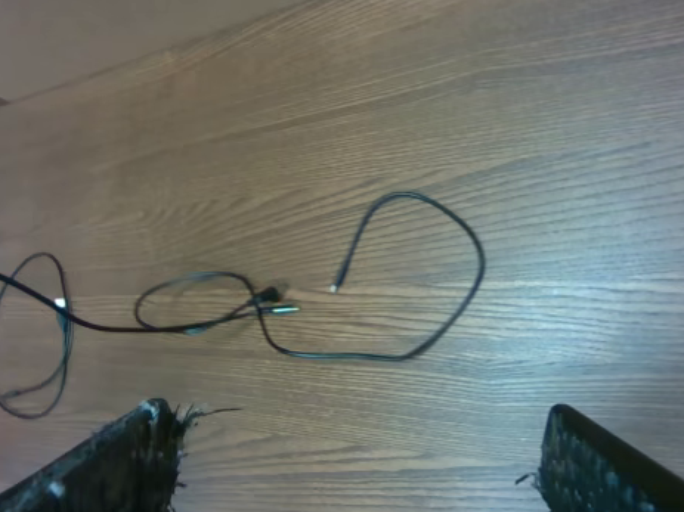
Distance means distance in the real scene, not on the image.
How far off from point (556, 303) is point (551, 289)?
0.49 inches

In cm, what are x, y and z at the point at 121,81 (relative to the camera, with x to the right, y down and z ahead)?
(-35.4, -28.1, 78.6)

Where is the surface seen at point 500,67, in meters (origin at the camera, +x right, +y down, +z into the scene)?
(0.163, -0.194, 0.481)

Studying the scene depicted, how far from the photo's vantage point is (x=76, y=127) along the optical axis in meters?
0.826

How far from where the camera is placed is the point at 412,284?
49.1cm

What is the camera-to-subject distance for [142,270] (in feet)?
2.257

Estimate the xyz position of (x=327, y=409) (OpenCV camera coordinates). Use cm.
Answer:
(-1.5, 16.4, 51.5)

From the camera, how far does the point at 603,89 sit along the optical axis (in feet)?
1.410

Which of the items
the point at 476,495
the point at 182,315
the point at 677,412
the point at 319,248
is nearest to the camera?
the point at 677,412

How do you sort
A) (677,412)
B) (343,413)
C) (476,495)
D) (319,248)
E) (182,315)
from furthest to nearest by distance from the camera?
(182,315) → (319,248) → (343,413) → (476,495) → (677,412)

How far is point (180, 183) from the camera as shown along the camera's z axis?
0.680 m

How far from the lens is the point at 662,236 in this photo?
388 mm

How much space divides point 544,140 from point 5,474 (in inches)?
35.38

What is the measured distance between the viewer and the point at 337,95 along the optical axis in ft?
1.886

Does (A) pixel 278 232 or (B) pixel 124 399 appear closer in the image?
(A) pixel 278 232

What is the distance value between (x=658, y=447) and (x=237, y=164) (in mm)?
545

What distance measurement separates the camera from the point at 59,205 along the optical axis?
81.2cm

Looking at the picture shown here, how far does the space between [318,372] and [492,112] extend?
13.00 inches

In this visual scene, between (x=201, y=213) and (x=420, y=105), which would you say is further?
(x=201, y=213)

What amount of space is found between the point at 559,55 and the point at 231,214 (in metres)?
0.419

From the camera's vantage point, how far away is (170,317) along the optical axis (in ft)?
2.126

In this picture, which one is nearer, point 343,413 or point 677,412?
point 677,412

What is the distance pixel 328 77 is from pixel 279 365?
349mm
